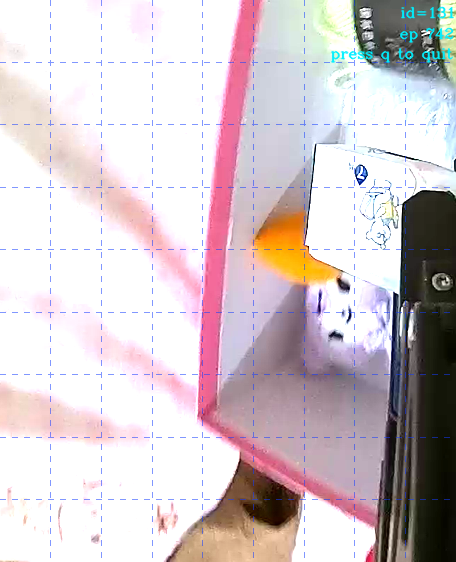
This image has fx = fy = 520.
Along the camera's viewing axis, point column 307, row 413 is 0.309 metres out.
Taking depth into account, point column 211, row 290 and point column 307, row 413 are 0.102 metres apart.
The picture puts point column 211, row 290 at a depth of 0.266 metres.
